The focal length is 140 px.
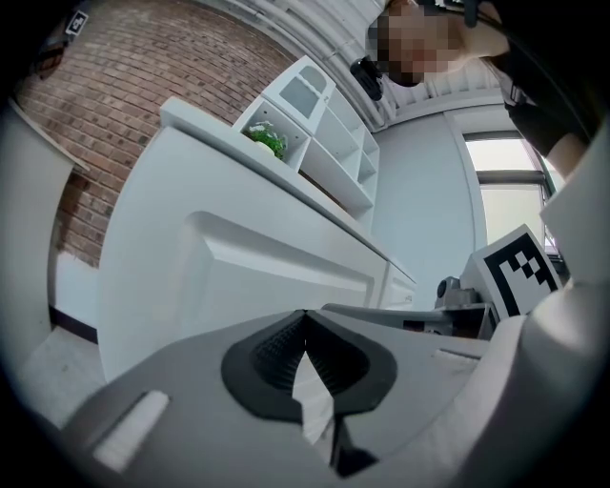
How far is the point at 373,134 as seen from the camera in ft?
5.58

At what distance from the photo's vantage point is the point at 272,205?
0.391ft

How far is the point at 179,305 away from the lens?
76 millimetres

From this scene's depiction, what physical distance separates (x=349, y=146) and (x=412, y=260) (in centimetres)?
98.5

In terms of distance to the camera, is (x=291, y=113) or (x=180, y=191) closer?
(x=180, y=191)

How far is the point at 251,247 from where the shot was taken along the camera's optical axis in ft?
0.41

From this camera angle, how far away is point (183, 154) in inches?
2.87

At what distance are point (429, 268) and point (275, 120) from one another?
1.31 meters

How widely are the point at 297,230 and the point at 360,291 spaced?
0.514 feet

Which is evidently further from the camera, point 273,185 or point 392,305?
point 392,305

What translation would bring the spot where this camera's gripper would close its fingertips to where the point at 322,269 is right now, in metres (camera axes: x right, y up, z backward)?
(0.012, 0.021, -0.055)

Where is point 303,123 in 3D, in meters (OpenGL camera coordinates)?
(-0.007, 0.532, -0.542)

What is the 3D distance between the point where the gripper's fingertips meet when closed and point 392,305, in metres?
0.36

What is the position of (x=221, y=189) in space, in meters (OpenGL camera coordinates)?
(-0.061, 0.038, -0.093)

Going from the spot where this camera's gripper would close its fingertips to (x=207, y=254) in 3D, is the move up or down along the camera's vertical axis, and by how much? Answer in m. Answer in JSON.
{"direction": "up", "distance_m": 0.042}

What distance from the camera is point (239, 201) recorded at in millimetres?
102

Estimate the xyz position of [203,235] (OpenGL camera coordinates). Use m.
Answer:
(-0.084, 0.005, -0.105)

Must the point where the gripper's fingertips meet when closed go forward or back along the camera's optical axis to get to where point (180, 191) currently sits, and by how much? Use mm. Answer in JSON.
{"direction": "back", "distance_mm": 35}

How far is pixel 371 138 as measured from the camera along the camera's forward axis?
3.465 ft

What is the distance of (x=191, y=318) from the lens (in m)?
0.08

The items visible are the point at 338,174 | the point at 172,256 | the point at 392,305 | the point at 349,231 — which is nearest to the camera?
the point at 172,256

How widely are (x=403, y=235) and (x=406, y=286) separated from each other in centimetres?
79.6

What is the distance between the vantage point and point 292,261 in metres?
0.14

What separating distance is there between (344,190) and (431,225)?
763mm

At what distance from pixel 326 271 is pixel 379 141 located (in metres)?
2.19

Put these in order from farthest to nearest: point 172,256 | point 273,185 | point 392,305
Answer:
point 392,305
point 273,185
point 172,256

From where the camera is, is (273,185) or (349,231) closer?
(273,185)
